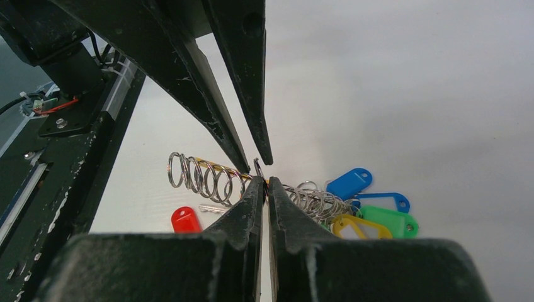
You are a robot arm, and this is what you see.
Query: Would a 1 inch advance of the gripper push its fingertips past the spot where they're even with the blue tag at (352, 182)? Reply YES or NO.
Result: NO
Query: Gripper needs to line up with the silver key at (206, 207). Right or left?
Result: left
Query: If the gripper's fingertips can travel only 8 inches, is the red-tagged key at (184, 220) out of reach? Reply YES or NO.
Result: NO
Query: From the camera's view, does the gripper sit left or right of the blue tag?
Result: left
